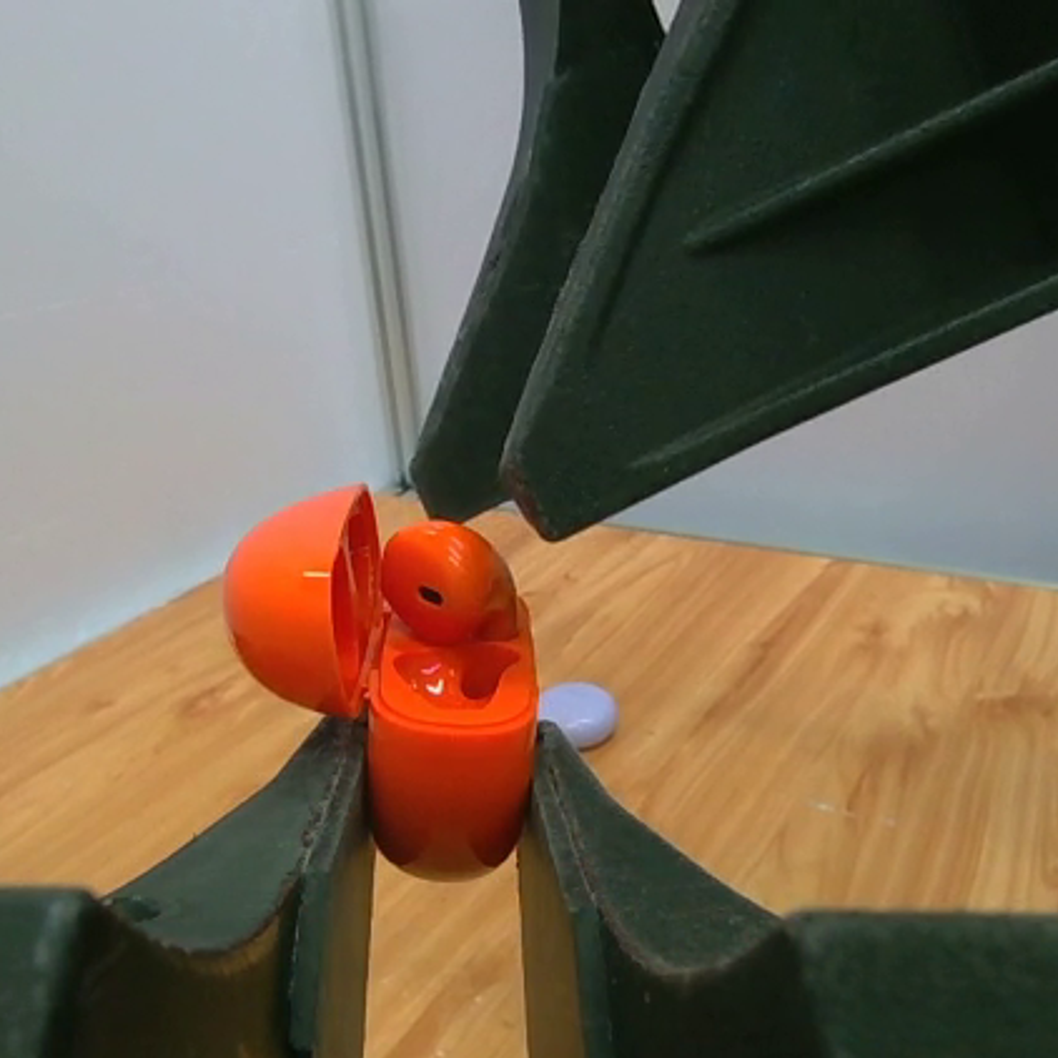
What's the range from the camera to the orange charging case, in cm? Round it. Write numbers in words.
Eleven centimetres.
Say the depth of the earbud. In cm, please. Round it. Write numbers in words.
Twelve centimetres.
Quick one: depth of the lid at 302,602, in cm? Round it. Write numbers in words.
Eleven centimetres.
